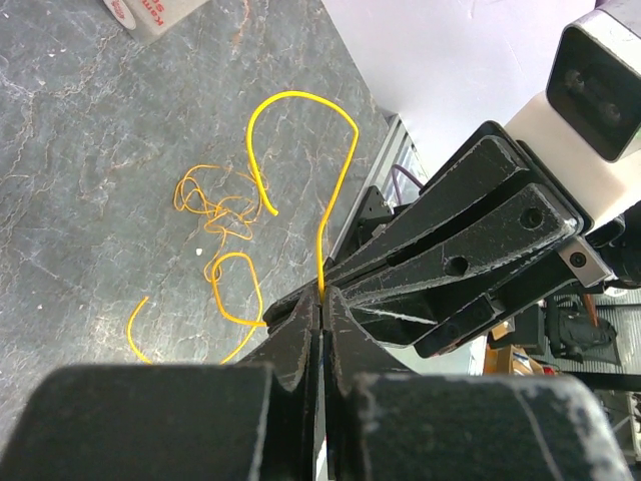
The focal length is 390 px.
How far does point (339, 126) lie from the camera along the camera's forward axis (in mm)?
602

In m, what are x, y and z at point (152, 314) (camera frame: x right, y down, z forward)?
(-0.148, 0.062, 0.332)

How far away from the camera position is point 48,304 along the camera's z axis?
10.81 inches

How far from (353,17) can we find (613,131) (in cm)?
61.0

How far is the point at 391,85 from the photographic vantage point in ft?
2.378

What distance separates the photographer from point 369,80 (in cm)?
72.6

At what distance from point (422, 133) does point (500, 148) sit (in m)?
0.672

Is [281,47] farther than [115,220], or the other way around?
[281,47]

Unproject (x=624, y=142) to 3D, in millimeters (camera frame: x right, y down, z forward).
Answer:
(104, -34, 135)

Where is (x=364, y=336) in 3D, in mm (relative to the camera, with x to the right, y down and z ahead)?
(9, 23, 94)

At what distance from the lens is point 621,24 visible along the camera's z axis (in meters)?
0.122

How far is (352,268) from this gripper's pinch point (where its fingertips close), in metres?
0.023

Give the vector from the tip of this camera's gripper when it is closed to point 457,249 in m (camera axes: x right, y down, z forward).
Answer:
(0.055, -0.016, 0.008)

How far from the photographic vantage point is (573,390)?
0.107ft

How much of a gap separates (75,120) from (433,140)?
65.2 cm

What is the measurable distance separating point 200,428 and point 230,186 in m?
0.401

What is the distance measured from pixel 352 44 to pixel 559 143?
606 millimetres

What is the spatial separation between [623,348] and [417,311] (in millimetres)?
4575

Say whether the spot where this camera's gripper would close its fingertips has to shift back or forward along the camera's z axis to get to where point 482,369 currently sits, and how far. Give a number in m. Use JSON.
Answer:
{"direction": "back", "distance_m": 0.116}

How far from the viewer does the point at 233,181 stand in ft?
1.390

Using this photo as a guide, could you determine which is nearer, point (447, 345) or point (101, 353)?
point (447, 345)

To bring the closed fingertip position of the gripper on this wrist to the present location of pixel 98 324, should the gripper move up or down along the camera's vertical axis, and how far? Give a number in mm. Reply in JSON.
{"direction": "down", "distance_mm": 44}

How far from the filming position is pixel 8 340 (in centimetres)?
25.4

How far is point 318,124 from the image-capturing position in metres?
0.562

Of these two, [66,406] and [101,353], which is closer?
[66,406]

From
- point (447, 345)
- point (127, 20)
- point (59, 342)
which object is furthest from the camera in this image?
point (127, 20)

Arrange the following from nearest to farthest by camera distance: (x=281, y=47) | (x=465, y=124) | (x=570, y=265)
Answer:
(x=570, y=265) < (x=281, y=47) < (x=465, y=124)
